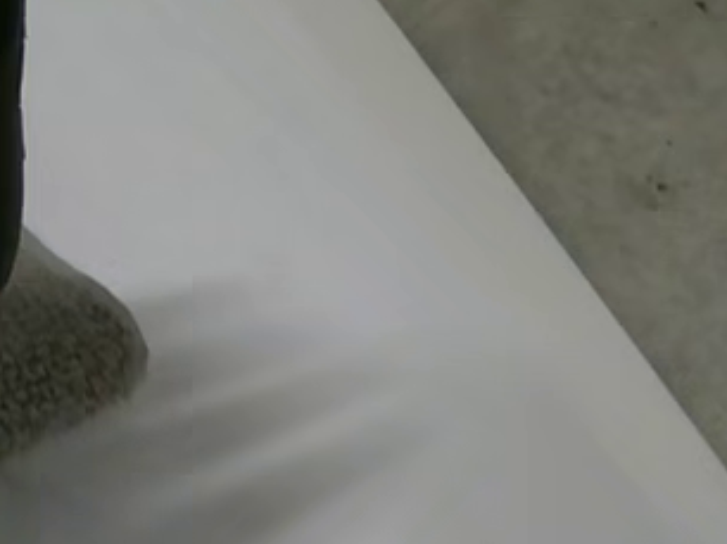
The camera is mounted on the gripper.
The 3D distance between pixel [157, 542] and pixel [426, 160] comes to 36 centimetres.
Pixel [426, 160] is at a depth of 56 centimetres.
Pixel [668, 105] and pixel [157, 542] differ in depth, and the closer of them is pixel [157, 542].
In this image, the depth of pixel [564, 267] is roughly 63 centimetres.
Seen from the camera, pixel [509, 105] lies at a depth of 68 centimetres.
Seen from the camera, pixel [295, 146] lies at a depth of 43 centimetres.
